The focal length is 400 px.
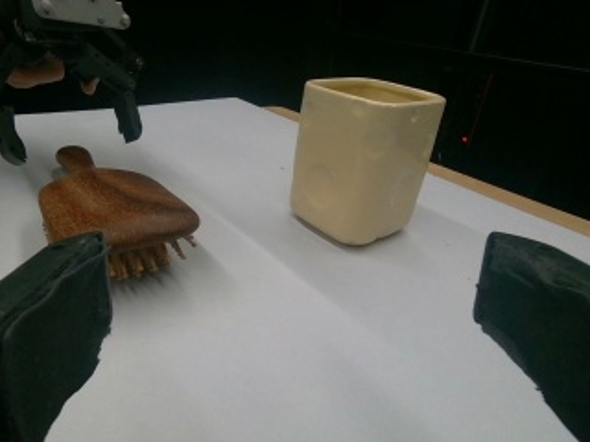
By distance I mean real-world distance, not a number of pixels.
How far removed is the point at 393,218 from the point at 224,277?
13.7 cm

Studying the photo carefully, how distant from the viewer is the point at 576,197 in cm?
157.0

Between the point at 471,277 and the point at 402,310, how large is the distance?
73 mm

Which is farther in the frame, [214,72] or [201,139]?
[214,72]

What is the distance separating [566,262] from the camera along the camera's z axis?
0.257 feet

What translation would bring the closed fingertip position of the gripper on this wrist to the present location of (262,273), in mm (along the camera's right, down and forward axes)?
(-20, 27, 155)

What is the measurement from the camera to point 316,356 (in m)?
0.21

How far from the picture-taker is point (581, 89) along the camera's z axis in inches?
37.49

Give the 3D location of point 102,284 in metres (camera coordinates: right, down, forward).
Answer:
(-0.040, 0.013, 0.079)

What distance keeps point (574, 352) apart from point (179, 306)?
19.6 cm

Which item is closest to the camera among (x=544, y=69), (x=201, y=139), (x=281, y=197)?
(x=281, y=197)

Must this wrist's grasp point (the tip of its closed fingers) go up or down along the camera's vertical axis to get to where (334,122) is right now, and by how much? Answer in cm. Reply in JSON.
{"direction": "up", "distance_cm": 7.5}

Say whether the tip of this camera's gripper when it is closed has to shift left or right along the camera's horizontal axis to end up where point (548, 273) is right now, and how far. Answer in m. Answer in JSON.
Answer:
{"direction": "right", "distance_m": 0.047}

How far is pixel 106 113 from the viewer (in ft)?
1.79

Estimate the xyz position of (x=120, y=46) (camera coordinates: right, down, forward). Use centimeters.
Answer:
(-14.4, -14.4, 31.6)

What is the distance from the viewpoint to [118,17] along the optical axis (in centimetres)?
25.7

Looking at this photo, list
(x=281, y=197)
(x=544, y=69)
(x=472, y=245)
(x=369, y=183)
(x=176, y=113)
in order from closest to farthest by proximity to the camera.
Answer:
(x=369, y=183), (x=472, y=245), (x=281, y=197), (x=176, y=113), (x=544, y=69)

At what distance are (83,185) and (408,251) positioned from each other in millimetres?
239

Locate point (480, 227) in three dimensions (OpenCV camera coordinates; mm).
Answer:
(162, 6, 370)

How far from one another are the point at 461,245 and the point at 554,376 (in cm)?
27.4

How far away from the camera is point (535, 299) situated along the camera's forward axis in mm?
78

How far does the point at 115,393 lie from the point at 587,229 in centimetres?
45.8

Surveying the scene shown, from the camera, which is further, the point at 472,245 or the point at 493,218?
the point at 493,218

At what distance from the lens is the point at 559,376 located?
0.07m

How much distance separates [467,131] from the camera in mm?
1986

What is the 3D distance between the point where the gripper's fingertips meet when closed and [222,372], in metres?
0.11
